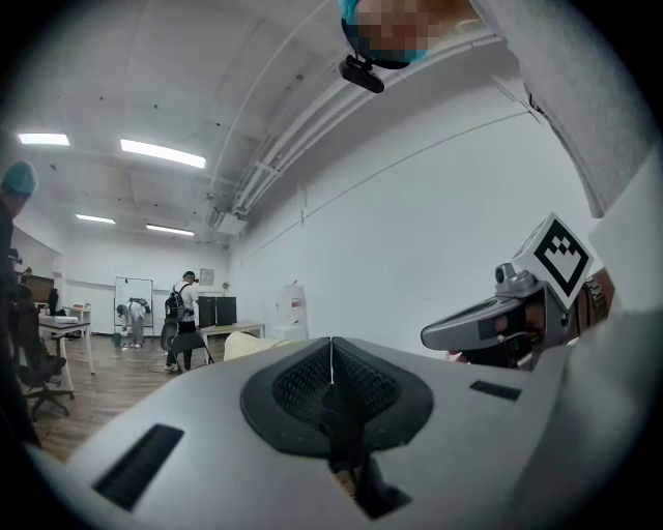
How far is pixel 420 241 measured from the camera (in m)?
1.010

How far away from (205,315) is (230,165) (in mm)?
2706

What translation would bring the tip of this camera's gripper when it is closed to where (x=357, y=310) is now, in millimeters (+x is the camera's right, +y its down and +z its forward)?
(231, 359, 1194)

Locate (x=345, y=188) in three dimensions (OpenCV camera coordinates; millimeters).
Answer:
(160, -764, 1541)

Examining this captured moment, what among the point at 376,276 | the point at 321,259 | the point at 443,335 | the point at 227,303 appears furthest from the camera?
the point at 227,303

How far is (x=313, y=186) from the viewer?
193.0 centimetres

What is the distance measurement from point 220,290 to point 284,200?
420.5 centimetres

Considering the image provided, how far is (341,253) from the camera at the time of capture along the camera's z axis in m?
1.501

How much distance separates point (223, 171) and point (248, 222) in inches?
56.91

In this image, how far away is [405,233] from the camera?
1089mm

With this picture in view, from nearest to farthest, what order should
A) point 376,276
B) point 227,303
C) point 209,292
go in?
1. point 376,276
2. point 227,303
3. point 209,292

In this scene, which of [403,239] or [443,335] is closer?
[443,335]

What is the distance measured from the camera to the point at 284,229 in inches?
90.94

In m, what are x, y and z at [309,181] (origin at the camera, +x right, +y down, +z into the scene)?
(-0.287, -1.110, 2.009)

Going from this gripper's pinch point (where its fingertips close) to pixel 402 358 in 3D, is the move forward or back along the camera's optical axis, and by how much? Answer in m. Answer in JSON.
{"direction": "back", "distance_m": 0.036}

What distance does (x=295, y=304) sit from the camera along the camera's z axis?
1725 millimetres

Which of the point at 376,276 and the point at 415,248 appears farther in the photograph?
the point at 376,276

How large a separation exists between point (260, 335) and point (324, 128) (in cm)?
307.9

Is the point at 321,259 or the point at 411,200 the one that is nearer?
the point at 411,200

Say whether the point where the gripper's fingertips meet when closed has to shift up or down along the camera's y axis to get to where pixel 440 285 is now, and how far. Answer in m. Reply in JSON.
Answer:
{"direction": "down", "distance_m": 0.096}

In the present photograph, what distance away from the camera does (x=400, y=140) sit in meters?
1.137

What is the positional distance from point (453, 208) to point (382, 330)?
1.017 meters

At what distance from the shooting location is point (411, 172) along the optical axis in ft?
3.507

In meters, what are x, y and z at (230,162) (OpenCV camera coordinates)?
(-1.862, -1.880, 2.351)

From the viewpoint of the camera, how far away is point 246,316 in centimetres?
322.1

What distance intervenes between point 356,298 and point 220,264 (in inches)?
209.40

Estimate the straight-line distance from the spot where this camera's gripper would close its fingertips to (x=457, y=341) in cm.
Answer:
11.4
